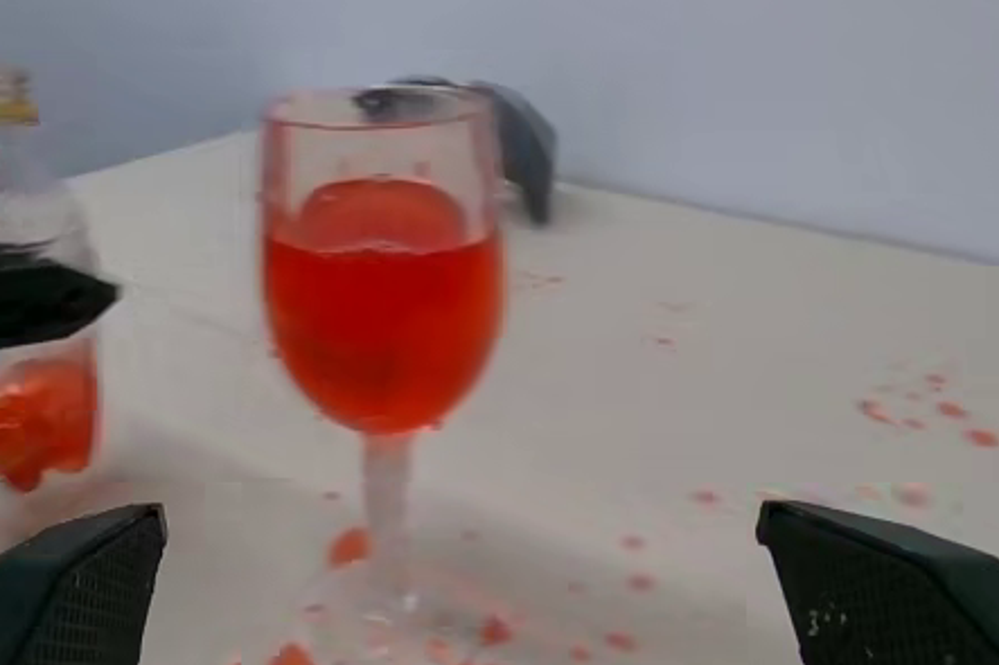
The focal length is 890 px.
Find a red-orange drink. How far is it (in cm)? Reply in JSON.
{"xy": [382, 300], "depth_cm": 21.7}
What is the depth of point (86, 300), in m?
0.326
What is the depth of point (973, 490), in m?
0.374
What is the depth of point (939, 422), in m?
0.421
